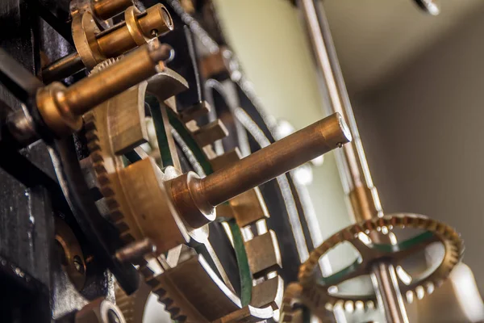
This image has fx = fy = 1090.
**What is the longest measurement of the toothed gear rim seen at (x=379, y=252)? Measure in inches.**
7.2 inches

**How long is the large brass gear seen at (x=168, y=225)? Measure in inches.**
10.3 inches

